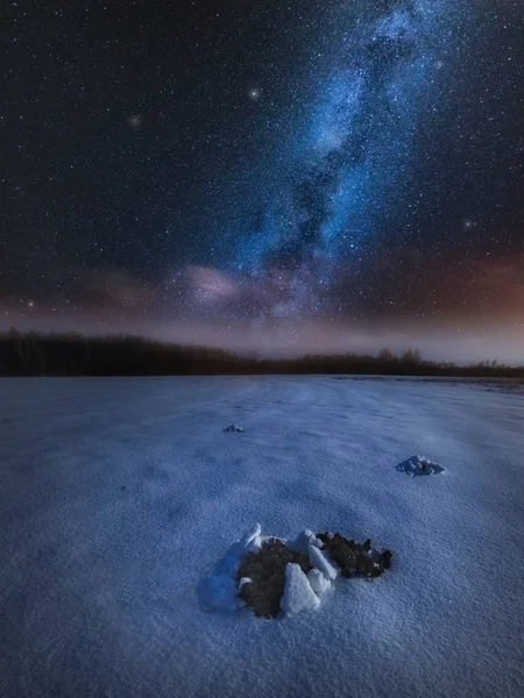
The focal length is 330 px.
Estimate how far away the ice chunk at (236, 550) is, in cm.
169.4
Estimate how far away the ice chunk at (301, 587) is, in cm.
144.9
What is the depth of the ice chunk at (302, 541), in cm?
173.6
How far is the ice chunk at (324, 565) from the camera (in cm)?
162.0
